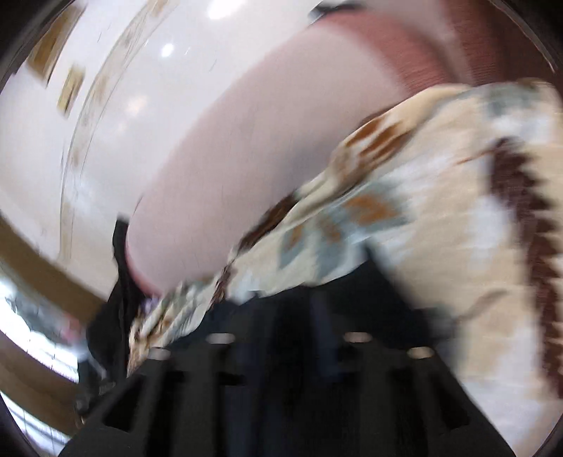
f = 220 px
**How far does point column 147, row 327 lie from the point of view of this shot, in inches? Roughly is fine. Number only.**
16

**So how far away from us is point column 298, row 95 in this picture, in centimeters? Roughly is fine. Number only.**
20

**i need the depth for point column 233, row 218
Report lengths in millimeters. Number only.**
283

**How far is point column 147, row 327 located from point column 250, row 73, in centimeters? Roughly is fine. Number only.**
52

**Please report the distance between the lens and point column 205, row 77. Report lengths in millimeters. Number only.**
348

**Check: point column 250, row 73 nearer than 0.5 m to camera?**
Yes

